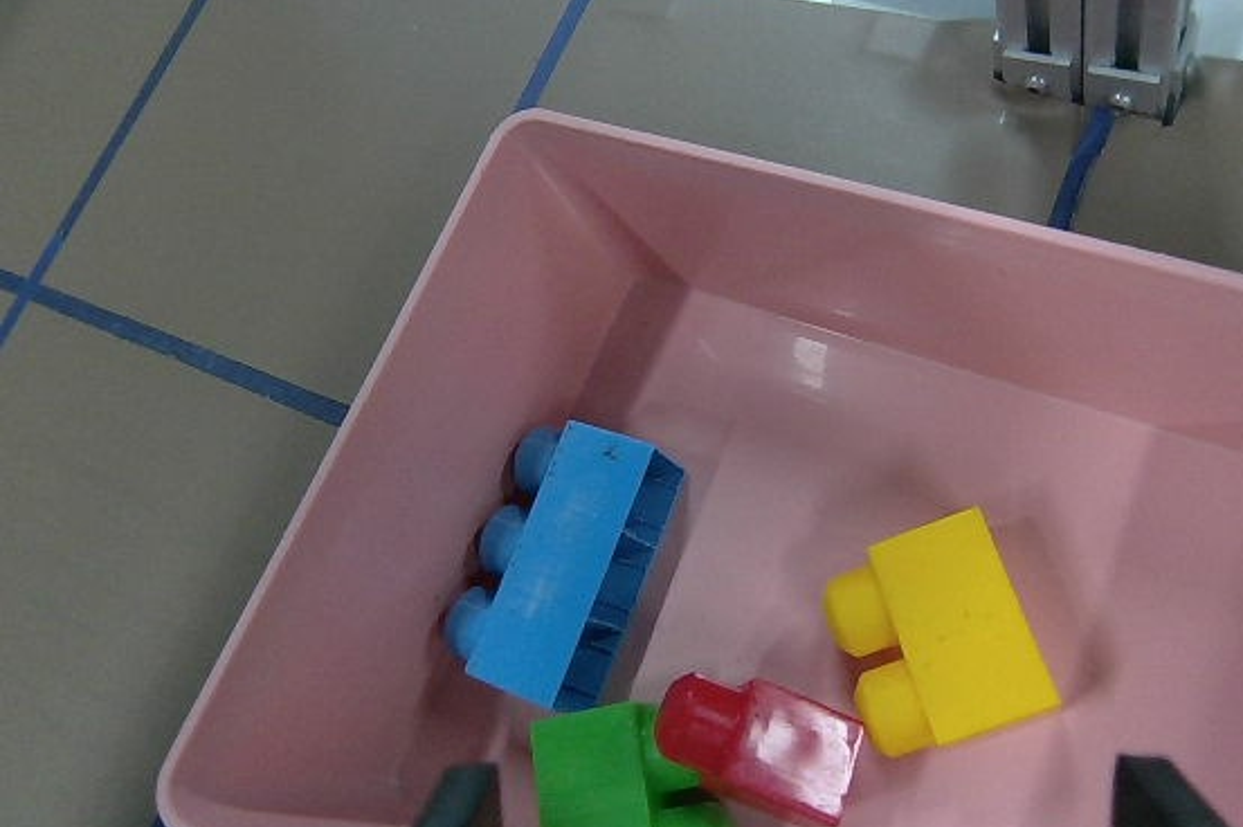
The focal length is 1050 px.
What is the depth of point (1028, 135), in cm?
39.5
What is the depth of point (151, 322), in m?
0.508
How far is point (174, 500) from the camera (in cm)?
46.8
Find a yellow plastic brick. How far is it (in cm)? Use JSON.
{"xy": [931, 592], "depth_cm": 31.6}
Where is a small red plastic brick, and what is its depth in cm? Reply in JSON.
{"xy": [767, 747], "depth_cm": 30.9}
